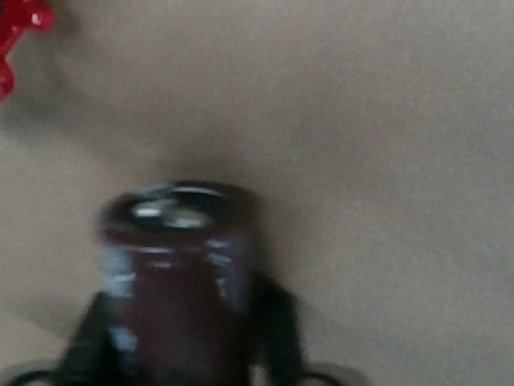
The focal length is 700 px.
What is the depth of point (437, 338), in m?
0.15
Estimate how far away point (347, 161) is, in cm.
14.5
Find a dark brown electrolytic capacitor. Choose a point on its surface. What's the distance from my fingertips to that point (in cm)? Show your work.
Where the fingertips would meet: at (192, 358), depth ≈ 16.4 cm
Dark brown electrolytic capacitor: at (177, 238), depth ≈ 12.3 cm
Forward = object depth − fingertip depth = 12.3 − 16.4 = -4.1 cm
Right of the fingertips ≈ 0.0 cm
Down from the fingertips ≈ -3.7 cm
Straight-line distance = √(forward² + right² + down²) = √((-4.1)² + 0.0² + (-3.7)²) = 5.5 cm
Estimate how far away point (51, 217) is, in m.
0.15
